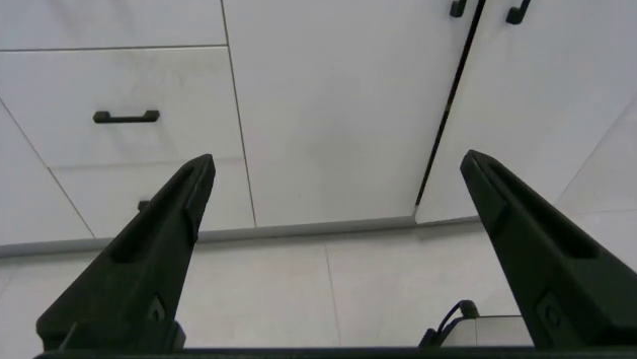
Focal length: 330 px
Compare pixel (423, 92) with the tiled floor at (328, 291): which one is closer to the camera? pixel (423, 92)
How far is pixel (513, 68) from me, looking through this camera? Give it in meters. 0.587 m
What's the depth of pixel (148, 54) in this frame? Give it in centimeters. 50.9 cm
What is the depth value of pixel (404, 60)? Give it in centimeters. 56.7 cm
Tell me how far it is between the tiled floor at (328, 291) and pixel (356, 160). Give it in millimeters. 327 mm
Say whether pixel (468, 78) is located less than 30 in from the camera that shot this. yes
